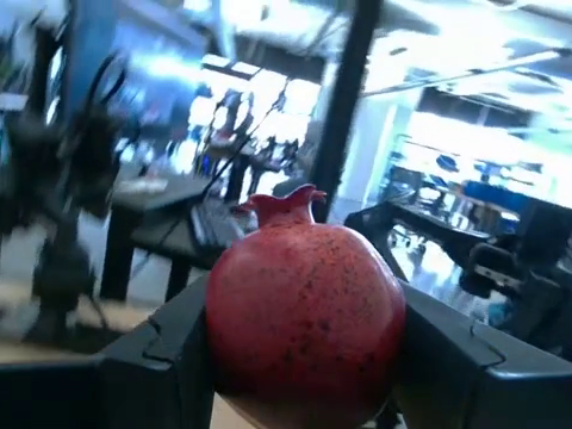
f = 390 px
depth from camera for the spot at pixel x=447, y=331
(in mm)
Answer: 72
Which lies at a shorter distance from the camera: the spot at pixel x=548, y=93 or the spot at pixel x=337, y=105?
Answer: spot at pixel x=337, y=105
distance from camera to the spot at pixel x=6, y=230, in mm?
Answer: 366
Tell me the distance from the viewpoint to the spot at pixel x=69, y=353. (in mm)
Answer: 577
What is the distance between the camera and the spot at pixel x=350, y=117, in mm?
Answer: 544
